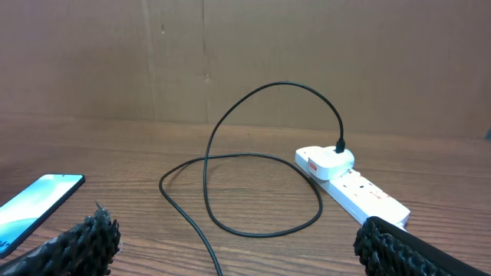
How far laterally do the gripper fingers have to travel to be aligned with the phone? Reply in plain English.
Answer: 0.305 m to the left.
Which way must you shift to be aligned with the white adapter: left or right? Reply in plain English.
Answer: It's right for the white adapter.
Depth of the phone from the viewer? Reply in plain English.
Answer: About 0.345 m from the camera.
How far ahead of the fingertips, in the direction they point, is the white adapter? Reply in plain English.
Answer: Still 0.254 m.
